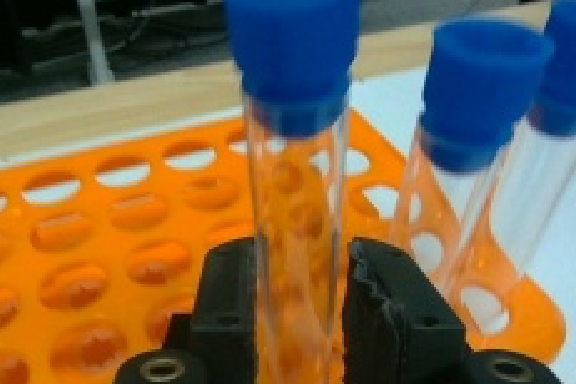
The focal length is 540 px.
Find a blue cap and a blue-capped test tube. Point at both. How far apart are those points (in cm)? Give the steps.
Blue cap: pixel (487, 51), depth ≈ 7.4 cm
Blue-capped test tube: pixel (290, 3), depth ≈ 5.7 cm
Gap in the image plane ≈ 2.9 cm
Depth gap = 7.4 - 5.7 = 1.7 cm
Distance = sqrt(gap in the image plane^2 + depth gap^2) = sqrt(2.9^2 + 1.7^2) = 3.4 cm
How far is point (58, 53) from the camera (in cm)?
177.0
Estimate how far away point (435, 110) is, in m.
0.081
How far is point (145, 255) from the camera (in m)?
0.148
